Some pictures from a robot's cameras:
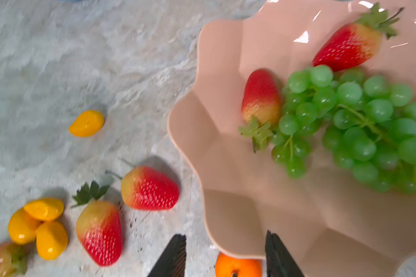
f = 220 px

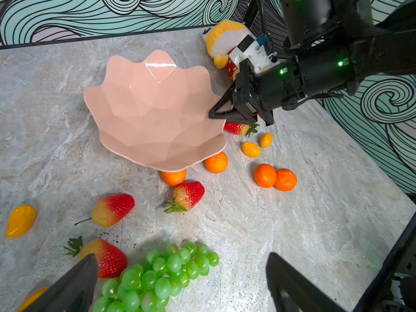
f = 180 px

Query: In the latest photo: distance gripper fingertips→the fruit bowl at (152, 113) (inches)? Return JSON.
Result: {"value_in": 12.3}
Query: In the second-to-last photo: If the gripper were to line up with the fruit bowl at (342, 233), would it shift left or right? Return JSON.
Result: {"value": "right"}
